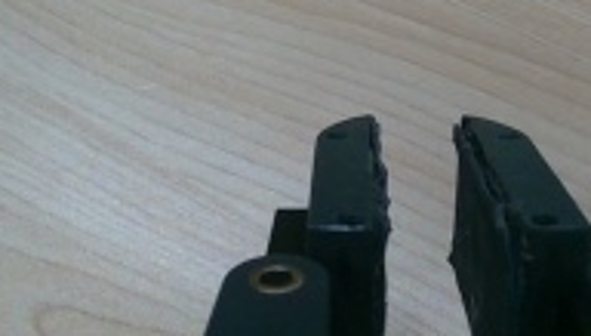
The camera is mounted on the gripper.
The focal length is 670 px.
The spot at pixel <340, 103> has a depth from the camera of 17.8 cm.
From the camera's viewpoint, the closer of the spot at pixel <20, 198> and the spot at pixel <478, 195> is the spot at pixel <478, 195>.
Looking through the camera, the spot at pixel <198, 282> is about 15.7 cm away.
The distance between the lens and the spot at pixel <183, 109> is 18.1 cm.
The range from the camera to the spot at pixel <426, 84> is 17.9 cm.
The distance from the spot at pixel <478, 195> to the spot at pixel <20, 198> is 12.4 cm.
